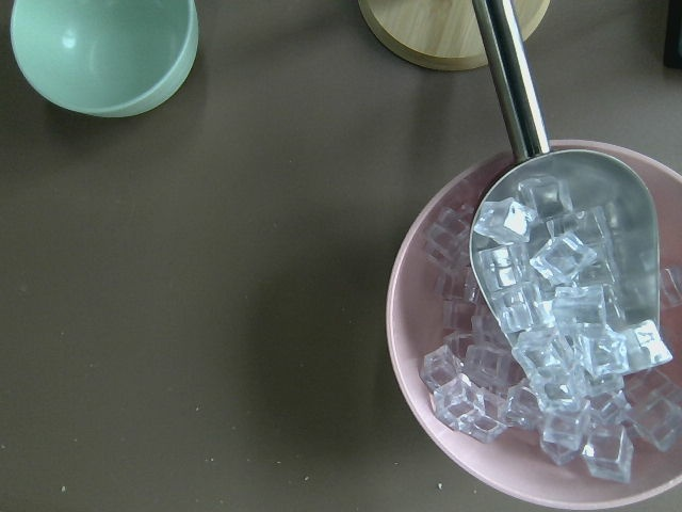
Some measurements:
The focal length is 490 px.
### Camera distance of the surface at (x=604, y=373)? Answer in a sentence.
The surface at (x=604, y=373) has a depth from the camera of 27.4 cm.

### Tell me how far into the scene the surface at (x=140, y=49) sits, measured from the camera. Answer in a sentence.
From the viewpoint of this photo, the surface at (x=140, y=49) is 39.5 cm away.

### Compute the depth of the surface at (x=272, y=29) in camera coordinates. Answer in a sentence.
The surface at (x=272, y=29) lies at roughly 39.5 cm from the camera.

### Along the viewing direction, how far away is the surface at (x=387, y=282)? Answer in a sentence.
In camera coordinates, the surface at (x=387, y=282) has a depth of 37.7 cm.

